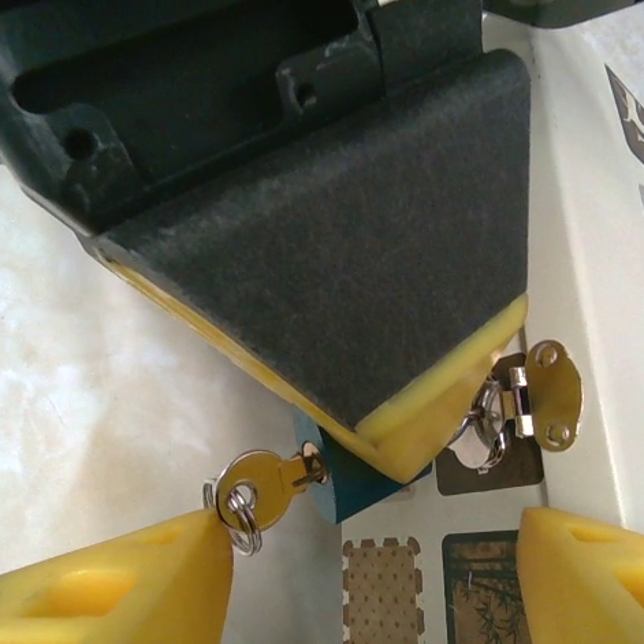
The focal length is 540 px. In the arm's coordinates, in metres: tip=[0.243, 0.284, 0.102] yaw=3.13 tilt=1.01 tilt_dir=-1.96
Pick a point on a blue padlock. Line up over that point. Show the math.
Blue padlock: at (342, 490)
Where the gripper would land: (360, 539)
Error right in the image ≈ -0.006 m
Error up in the image ≈ 0.008 m
Image right, in the arm's axes = (cos(yaw), sin(yaw)) = (cos(3.13), sin(3.13)) = (-1.000, 0.012)
Image up, in the arm's axes = (-sin(yaw), cos(yaw)) = (-0.012, -1.000)
Move = error right · image right + error up · image up = -0.006 · (-1.000, 0.012) + 0.008 · (-0.012, -1.000) = (0.006, -0.008) m
Target = tip + move = (0.243, 0.284) + (0.006, -0.008) = (0.249, 0.276) m
Length of the move = √(0.006² + (-0.008)²) = 0.010 m
Lined up before the move (within 0.02 m)? 0.010 < 0.02, so yes
